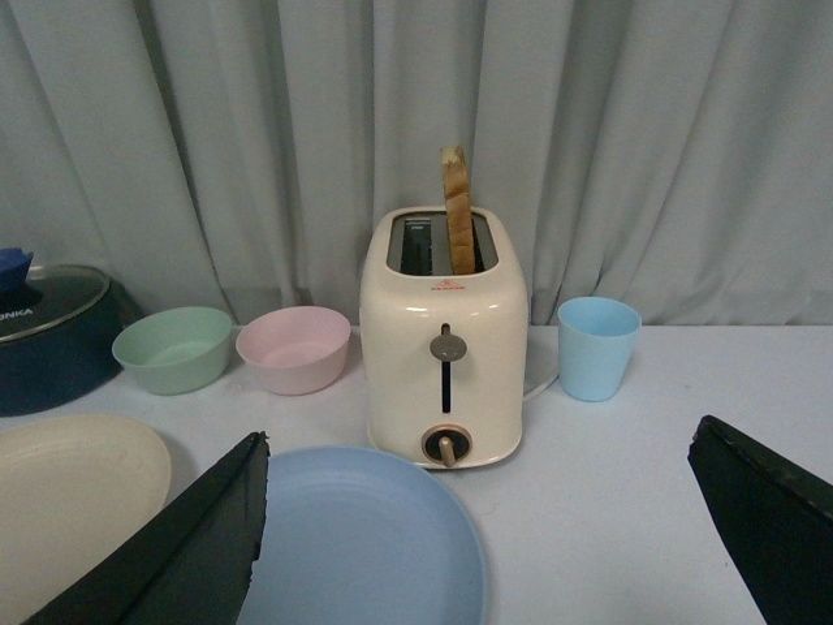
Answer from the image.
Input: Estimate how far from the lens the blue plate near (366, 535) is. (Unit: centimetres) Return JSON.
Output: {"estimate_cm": 37.8}
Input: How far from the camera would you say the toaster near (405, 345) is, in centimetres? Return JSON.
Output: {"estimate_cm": 36.9}
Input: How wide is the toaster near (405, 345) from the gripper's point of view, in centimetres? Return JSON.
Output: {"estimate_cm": 12.3}
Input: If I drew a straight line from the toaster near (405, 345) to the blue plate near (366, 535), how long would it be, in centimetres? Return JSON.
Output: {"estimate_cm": 14.3}
